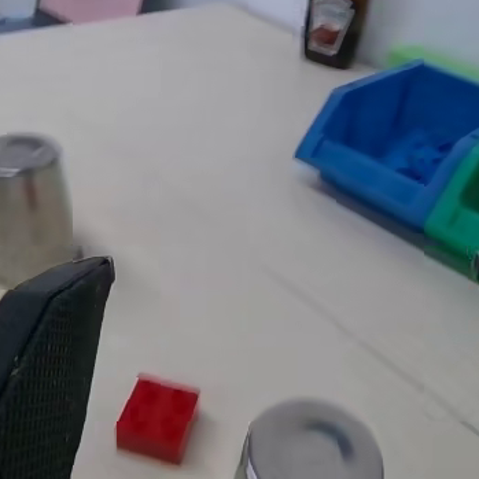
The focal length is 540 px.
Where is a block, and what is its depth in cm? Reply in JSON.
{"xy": [158, 415], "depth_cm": 25.4}
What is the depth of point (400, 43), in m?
0.72
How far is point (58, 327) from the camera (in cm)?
7.6
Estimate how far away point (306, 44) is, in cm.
73.4
